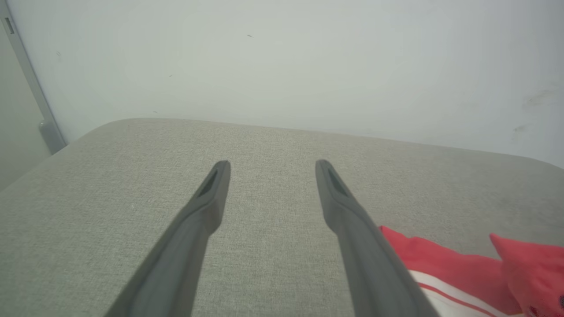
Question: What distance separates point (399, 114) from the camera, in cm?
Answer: Approx. 61.1 cm

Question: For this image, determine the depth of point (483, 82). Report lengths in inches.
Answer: Approx. 22.0 in

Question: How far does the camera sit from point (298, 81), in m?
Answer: Approx. 0.568 m

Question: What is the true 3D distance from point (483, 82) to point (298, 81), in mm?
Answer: Approx. 501 mm

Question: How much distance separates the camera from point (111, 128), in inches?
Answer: Approx. 16.1 in

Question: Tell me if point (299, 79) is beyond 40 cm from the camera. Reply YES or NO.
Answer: YES

